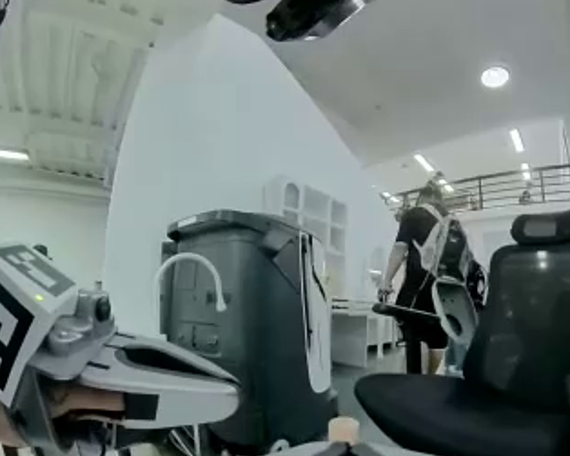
Input: nearer the camera? the surface at (224, 88) or the surface at (98, 193)
Return JSON.
Output: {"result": "surface at (224, 88)"}
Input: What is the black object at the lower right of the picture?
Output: It is an office chair with a headrest.
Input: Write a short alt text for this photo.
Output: A robot gripper's view of a bright indoor space with a wheelie bin, an office chair and a person wearing a backpack.
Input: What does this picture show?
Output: It shows a white-walled room seen from a gripper-mounted camera, with a large dark bin in the middle, a black chair on the right, and a person with a backpack standing behind the chair.
Input: Compute the depth of the dark bin located at (233, 324) in camera coordinates. Answer in m. Return JSON.
Output: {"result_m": 1.02}
Input: Is the surface at (491, 186) out past 2 metres from the camera? Return JSON.
Output: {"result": true}
Input: How much distance separates the camera from the surface at (487, 178) (m)? Return JSON.
Output: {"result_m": 4.99}
